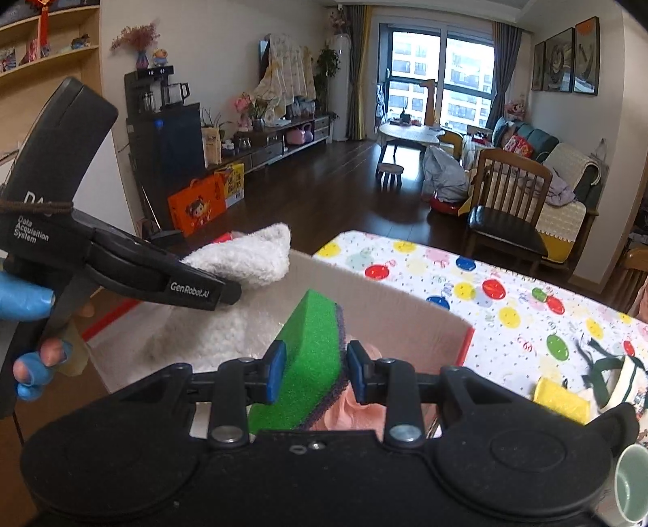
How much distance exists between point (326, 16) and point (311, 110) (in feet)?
5.63

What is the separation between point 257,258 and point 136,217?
213.3 cm

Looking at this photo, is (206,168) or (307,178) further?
(307,178)

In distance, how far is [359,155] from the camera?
11.844 feet

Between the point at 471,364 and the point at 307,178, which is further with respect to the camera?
the point at 307,178

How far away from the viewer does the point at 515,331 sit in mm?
352

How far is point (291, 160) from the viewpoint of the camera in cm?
339.3

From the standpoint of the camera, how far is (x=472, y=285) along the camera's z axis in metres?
0.43

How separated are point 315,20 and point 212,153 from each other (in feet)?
9.42

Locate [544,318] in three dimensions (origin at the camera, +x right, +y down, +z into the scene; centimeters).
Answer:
(35.1, 6.3, 36.8)

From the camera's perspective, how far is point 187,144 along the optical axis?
1.81m

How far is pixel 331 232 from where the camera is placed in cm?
203.1

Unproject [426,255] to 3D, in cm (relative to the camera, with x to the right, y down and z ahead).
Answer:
(18.7, -3.7, 49.7)

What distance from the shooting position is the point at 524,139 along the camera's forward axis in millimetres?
2299

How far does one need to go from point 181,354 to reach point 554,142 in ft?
9.43

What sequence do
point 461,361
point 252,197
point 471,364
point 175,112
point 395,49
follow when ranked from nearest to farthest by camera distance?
point 461,361, point 471,364, point 175,112, point 252,197, point 395,49

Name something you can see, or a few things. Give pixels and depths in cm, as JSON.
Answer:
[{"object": "small yellow fuzzy roll", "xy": [561, 399], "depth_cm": 23.5}]

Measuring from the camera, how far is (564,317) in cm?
36.6
